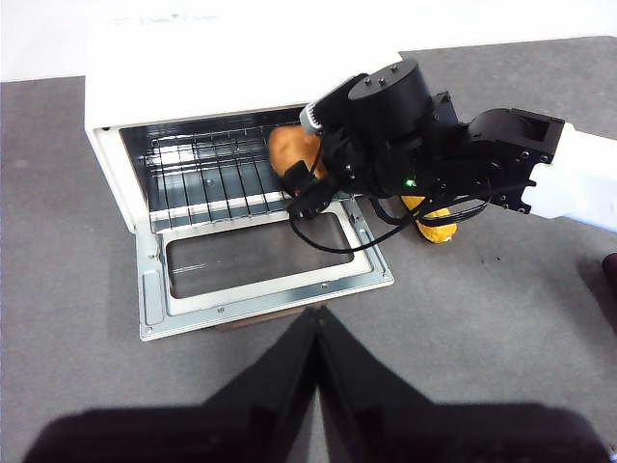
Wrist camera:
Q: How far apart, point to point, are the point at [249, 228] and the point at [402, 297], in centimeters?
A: 22.7
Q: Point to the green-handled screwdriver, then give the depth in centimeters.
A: Green-handled screwdriver not found.
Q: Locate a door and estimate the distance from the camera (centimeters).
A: [261, 261], 57.8 cm
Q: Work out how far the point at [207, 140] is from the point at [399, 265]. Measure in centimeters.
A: 33.3
